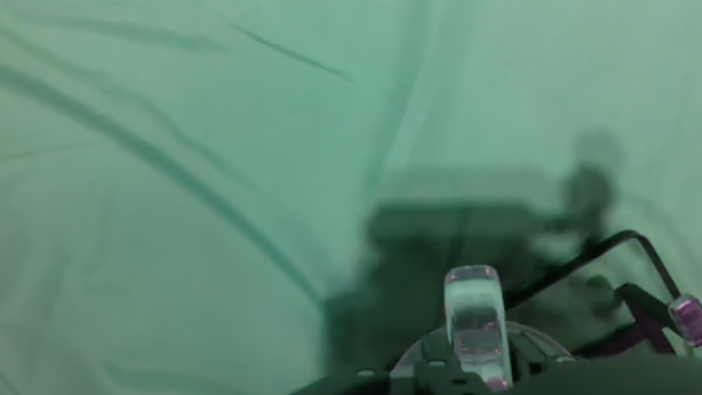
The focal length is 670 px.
Query: Depth estimate for the surface at (52,323), please. I need it in centimeters. Number only.
Result: 43.5
Query: Find the depth of the surface at (269,2). I need it in centimeters. Number only.
Result: 39.3
Query: Tell me the distance between the surface at (643,322) and the surface at (362,98). I need it in centimeters. Number only.
Result: 22.8
